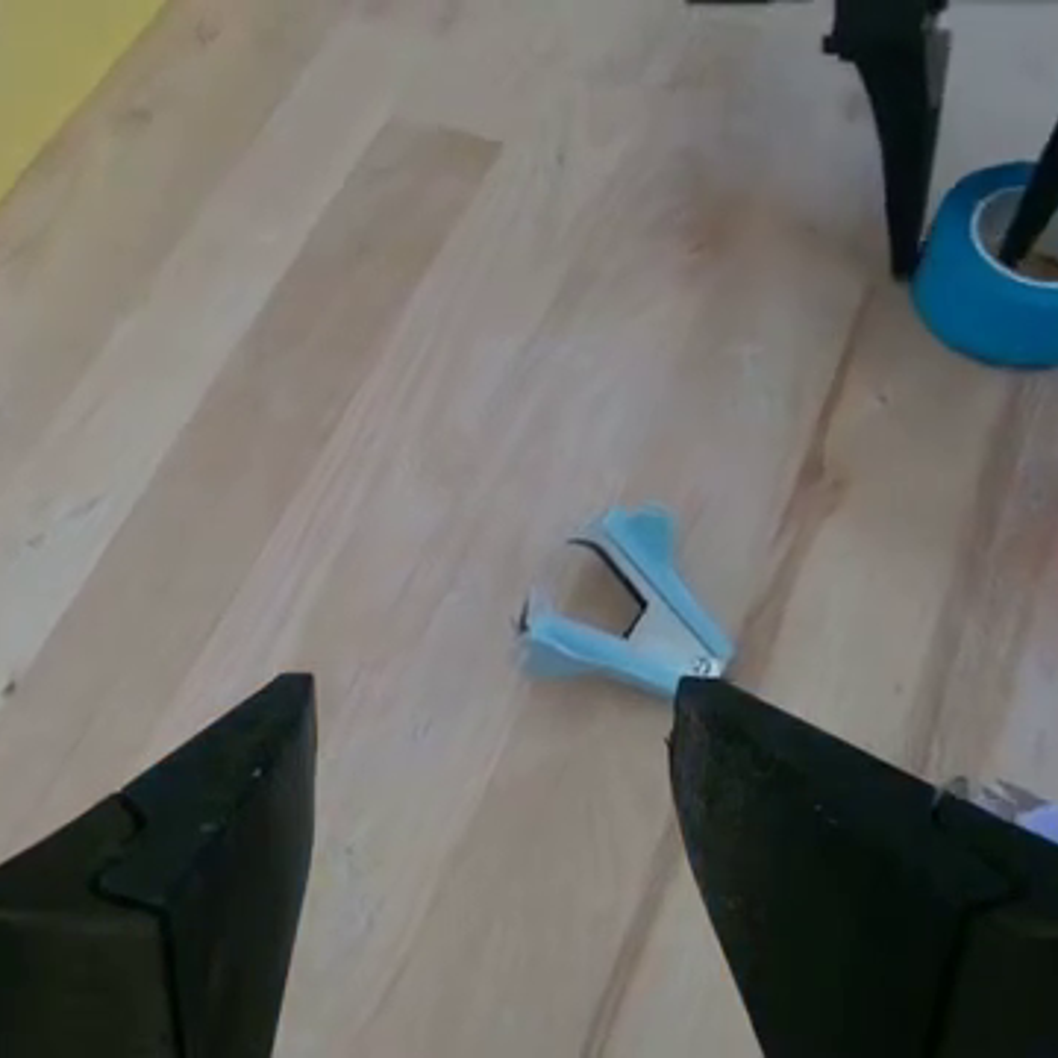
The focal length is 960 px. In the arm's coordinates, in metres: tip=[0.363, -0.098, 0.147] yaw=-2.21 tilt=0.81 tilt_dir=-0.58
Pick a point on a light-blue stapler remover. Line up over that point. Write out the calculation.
Light-blue stapler remover: at (630, 615)
Going straight down, the gripper lands at: (475, 876)
Gap right in the picture: about 0.046 m
Gap up in the picture: about 0.070 m
Picture right, in the arm's axes = (cos(yaw), sin(yaw)) = (cos(-2.21), sin(-2.21)) = (-0.597, -0.803)
Picture up, in the arm's axes = (-sin(yaw), cos(yaw)) = (0.803, -0.597)
Move = gap right * picture right + gap up * picture up = 0.046 * (-0.597, -0.803) + 0.070 * (0.803, -0.597) = (0.029, -0.079) m
New position = tip + move = (0.363, -0.098) + (0.029, -0.079) = (0.392, -0.177) m
Distance to move = sqrt(0.029^2 + (-0.079)^2) = 0.084 m
Lined up before the move (within 0.02 m)? 0.084 >= 0.02, so no
